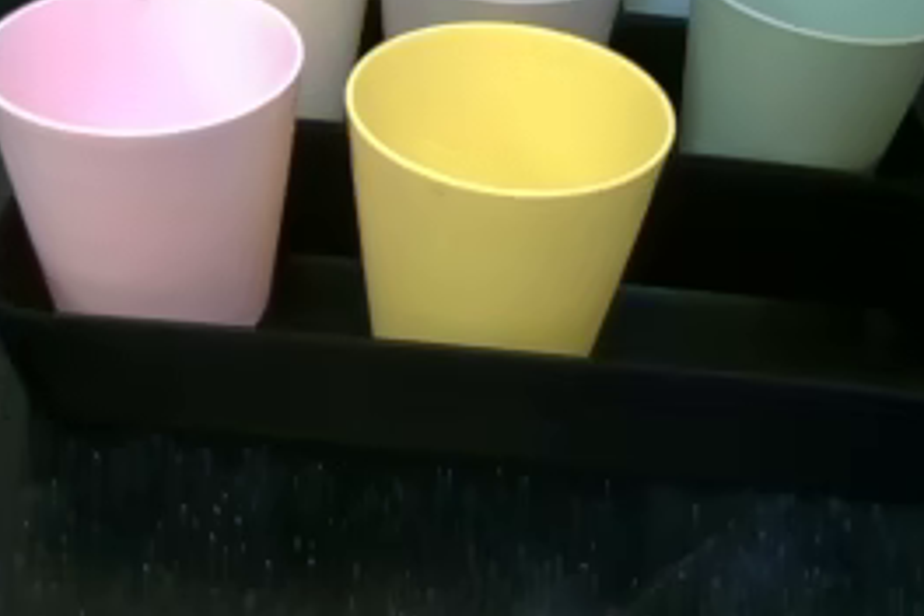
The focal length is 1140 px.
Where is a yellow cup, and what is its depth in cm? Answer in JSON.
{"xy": [509, 117], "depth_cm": 29.3}
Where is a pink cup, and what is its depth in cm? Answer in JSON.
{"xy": [145, 68], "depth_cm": 29.8}
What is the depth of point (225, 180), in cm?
25.6
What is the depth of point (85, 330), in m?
0.259
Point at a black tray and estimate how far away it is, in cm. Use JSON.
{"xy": [883, 323], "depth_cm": 34.0}
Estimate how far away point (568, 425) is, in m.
0.268
